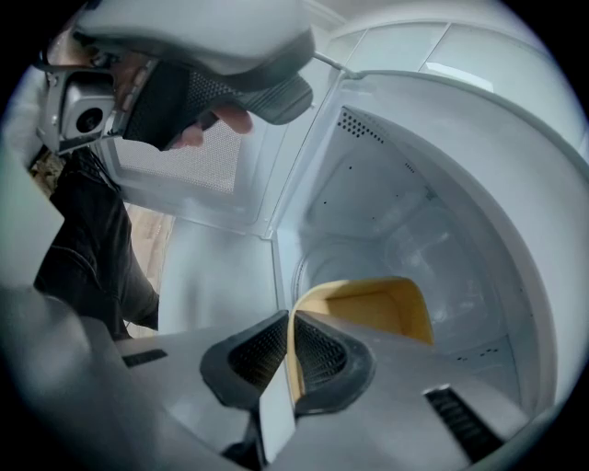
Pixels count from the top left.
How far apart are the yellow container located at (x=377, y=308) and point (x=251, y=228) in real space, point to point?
Approx. 209 mm
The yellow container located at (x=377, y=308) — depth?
Approx. 141 mm
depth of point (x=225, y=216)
Approx. 195 mm
